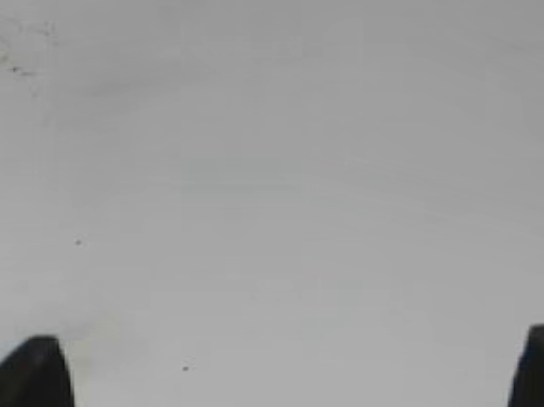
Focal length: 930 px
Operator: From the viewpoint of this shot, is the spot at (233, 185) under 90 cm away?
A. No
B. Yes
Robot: B.
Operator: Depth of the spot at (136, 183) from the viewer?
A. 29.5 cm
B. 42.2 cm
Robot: B.
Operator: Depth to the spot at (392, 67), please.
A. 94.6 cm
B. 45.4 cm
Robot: B.
